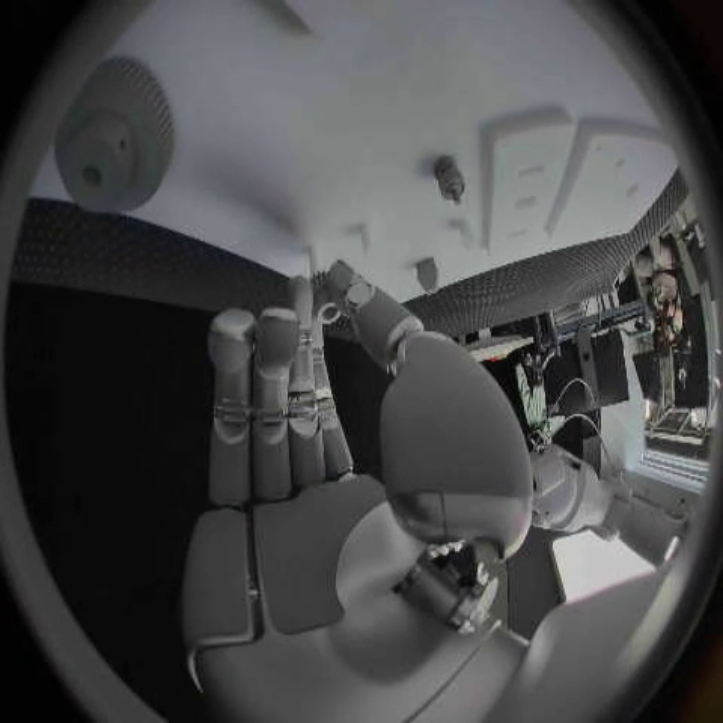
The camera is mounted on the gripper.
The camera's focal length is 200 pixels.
Prompt: depth from camera for the small peg at pixel column 446, row 179
Use meters.
Response: 0.080

Prompt: is pixel column 469, row 286 closer than 0.1 meters to the camera
Response: No

Prompt: What's the range from the camera to pixel column 324, row 170? Use meters.
Response: 0.084

